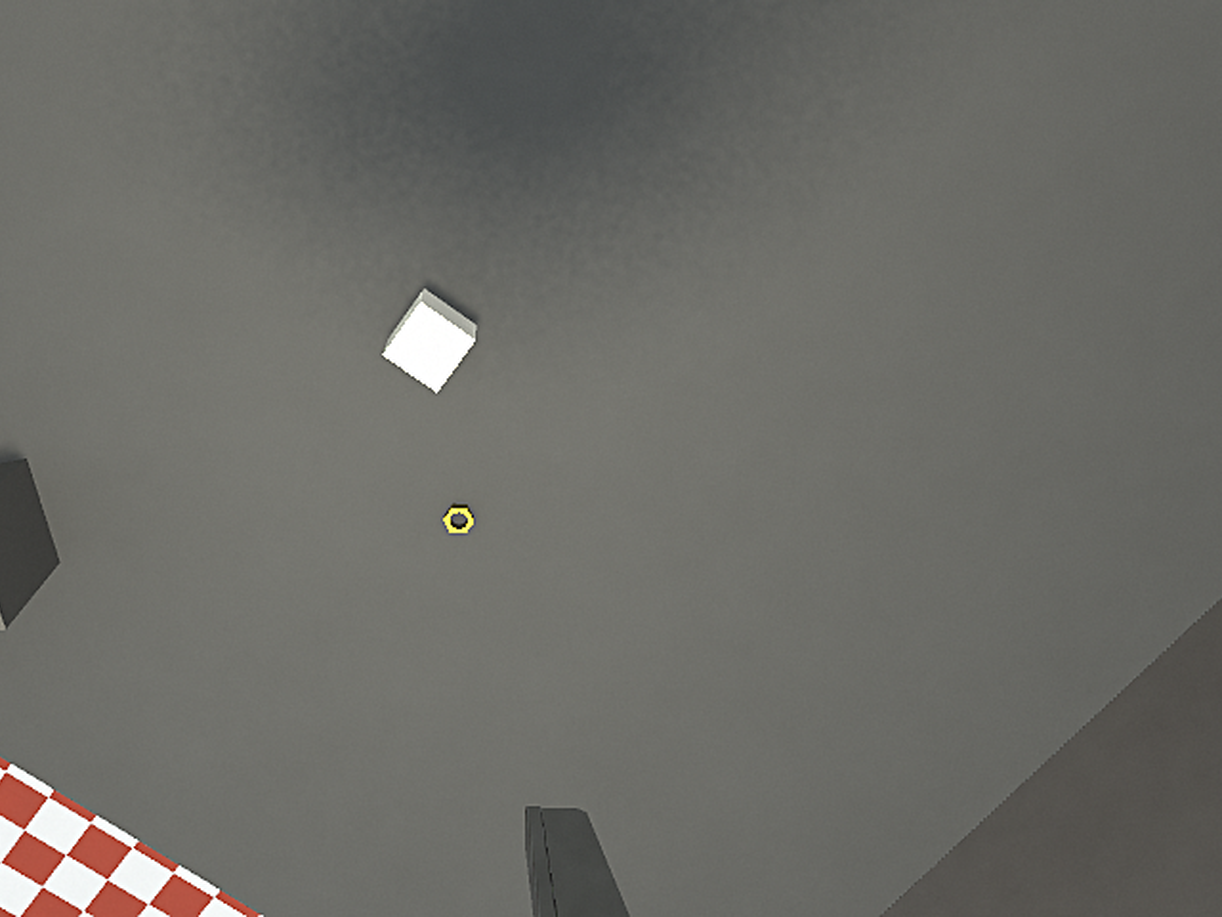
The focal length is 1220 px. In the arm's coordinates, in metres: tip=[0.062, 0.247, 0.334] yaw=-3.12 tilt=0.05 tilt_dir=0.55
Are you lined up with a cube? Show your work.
Cube: at (430, 341)
Going straight down, the gripper lands at: (405, 331)
Error right in the picture ≈ 0.009 m
Error up in the picture ≈ -0.003 m
Picture right, in the arm's axes = (cos(yaw), sin(yaw)) = (cos(-3.12), sin(-3.12)) = (-1.000, -0.022)
Picture up, in the arm's axes = (-sin(yaw), cos(yaw)) = (0.022, -1.000)
Move = error right × picture right + error up × picture up = 0.009 × (-1.000, -0.022) + (-0.003) × (0.022, -1.000) = (-0.009, 0.003) m
Target = tip + move = (0.062, 0.247) + (-0.009, 0.003) = (0.053, 0.250) m
Length of the move = √((-0.009)² + 0.003²) = 0.009 m
Lined up (within 0.02 m)? 0.009 < 0.02, so yes
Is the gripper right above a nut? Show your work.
Nut: at (459, 526)
Going straight down, the gripper lands at: (405, 331)
Error right in the picture ≈ 0.018 m
Error up in the picture ≈ -0.079 m
Picture right, in the arm's axes = (cos(yaw), sin(yaw)) = (cos(-3.12), sin(-3.12)) = (-1.000, -0.022)
Picture up, in the arm's axes = (-sin(yaw), cos(yaw)) = (0.022, -1.000)
Move = error right × picture right + error up × picture up = 0.018 × (-1.000, -0.022) + (-0.079) × (0.022, -1.000) = (-0.020, 0.079) m
Target = tip + move = (0.062, 0.247) + (-0.020, 0.079) = (0.042, 0.326) m
Length of the move = √((-0.020)² + 0.079²) = 0.081 m
Lined up (within 0.02 m)? 0.081 ≥ 0.02, so no
